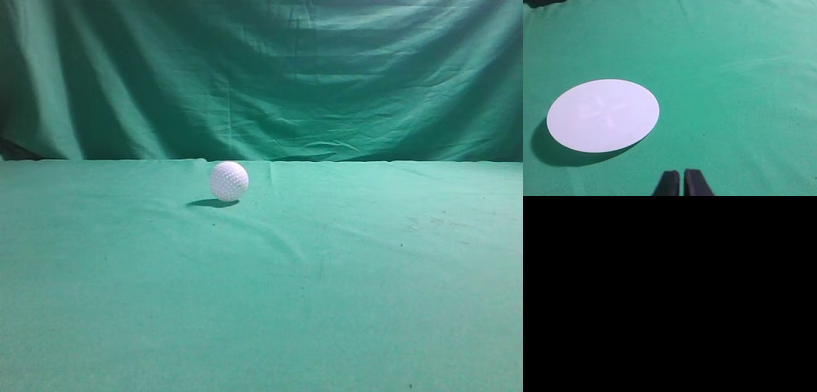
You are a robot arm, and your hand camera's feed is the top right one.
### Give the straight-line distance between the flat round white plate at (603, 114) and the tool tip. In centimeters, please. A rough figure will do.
About 24 cm.

